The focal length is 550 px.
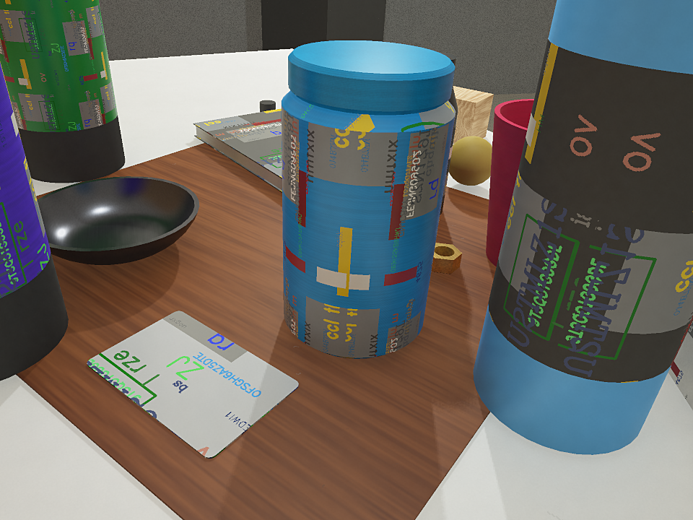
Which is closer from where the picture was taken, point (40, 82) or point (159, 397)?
point (159, 397)

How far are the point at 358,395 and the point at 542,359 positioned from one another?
8.2 cm

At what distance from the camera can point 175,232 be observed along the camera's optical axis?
31.6 centimetres

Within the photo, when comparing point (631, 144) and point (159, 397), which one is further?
point (159, 397)

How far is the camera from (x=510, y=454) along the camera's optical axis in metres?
0.23

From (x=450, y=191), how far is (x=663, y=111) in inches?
11.45

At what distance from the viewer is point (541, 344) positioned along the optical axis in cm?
20.8

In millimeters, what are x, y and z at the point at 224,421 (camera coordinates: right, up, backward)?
(-51, -67, -229)

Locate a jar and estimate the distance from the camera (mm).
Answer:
(362,191), 215 mm

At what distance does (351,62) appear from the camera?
0.688 ft

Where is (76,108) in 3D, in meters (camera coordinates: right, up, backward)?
(-0.196, 0.110, -0.399)

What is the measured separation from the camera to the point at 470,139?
0.44 meters

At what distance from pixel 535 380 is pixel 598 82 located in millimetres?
113

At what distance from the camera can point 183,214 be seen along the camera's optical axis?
0.36 meters

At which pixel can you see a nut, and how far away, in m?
(446, 258), 0.333 m

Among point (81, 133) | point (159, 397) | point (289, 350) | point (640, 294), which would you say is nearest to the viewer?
point (640, 294)

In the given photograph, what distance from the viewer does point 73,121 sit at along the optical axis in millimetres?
402

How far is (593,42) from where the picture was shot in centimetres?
16.1

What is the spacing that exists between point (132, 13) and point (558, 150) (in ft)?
11.72
